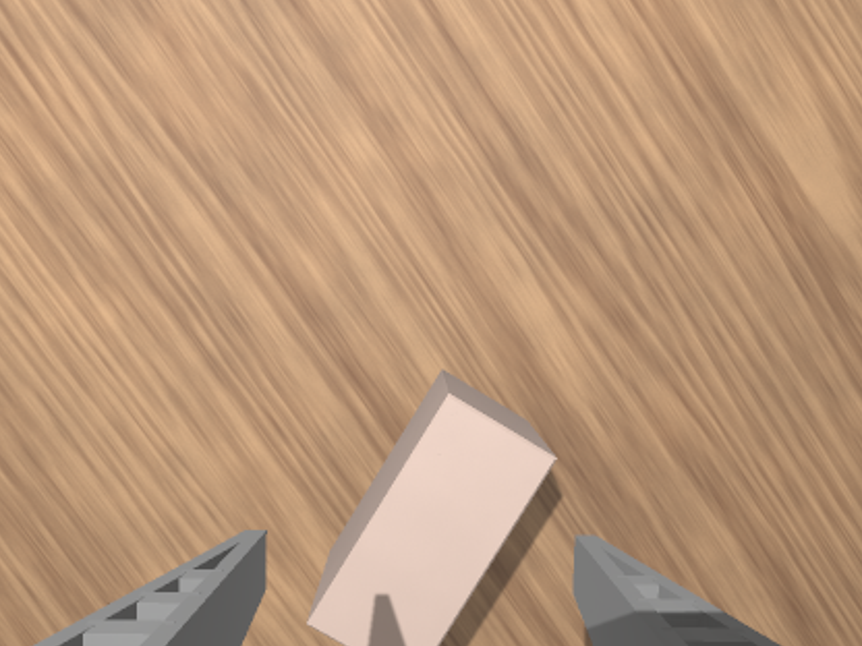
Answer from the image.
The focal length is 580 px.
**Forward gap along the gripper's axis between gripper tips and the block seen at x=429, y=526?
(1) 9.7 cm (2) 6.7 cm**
(1)

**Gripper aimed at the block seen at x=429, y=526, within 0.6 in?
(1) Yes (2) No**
(2)

